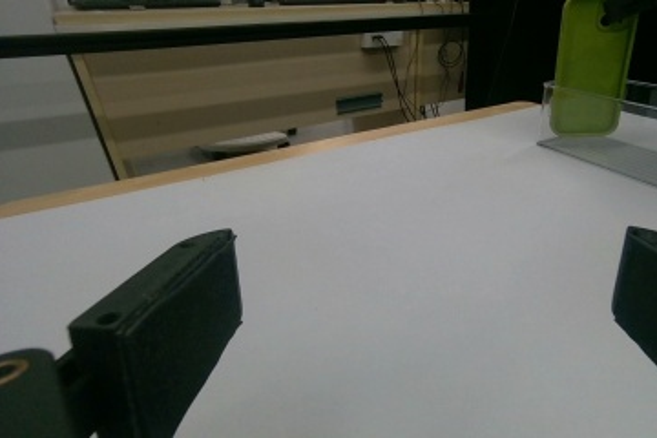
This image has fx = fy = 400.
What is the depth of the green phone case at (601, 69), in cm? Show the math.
Real size ≈ 7.8 cm
Edges: (557, 64), (626, 73)
Size in pixels = √((626 − 557)² + (73 − 64)²) = 70 px
Depth = focal length × real size / size in pixels = 400 × 7.8 / 70 = 44.6 cm
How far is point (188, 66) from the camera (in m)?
1.26
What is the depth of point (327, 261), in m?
0.28
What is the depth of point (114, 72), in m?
1.17
